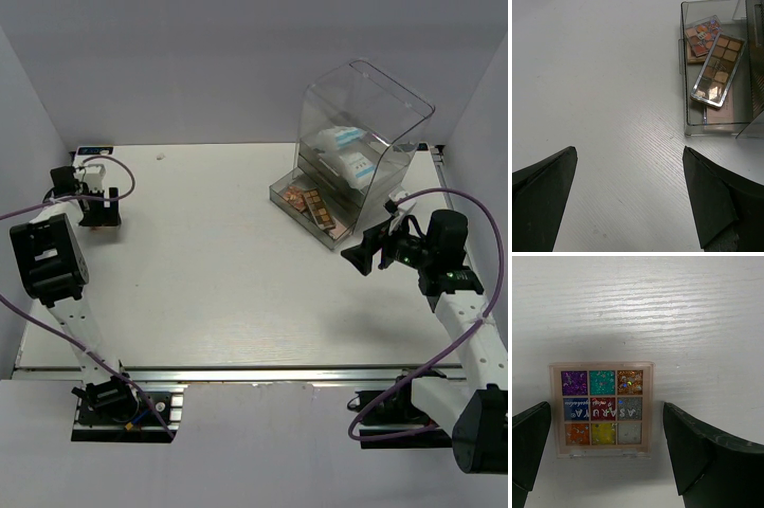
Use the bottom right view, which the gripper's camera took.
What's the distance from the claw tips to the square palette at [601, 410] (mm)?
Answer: 4
